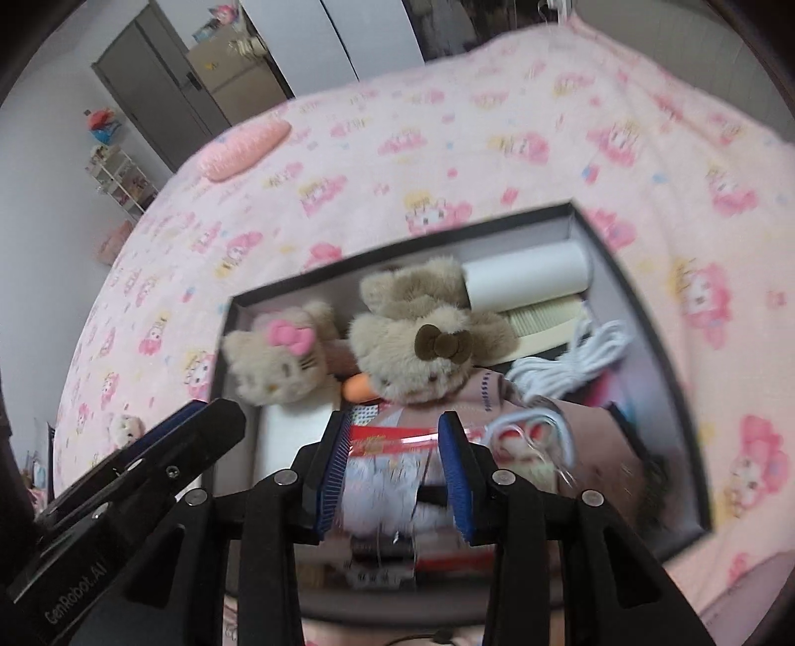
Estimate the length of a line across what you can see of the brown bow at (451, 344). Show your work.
Real span ~ 3.3 cm
Edge pixels: (415, 341), (472, 347)
Span in pixels = sqrt((472 - 415)**2 + (347 - 341)**2) = 57 px
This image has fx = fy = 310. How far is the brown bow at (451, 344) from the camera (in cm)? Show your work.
Depth = focal length * real span / span in pixels = 310 * 3.3 / 57 = 17.9 cm
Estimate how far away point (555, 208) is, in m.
0.190
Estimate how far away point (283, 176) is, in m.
0.511
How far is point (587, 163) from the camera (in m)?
0.287
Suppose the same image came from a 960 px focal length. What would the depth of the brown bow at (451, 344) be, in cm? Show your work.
Depth = focal length * real span / span in pixels = 960 * 3.3 / 57 = 55.6 cm
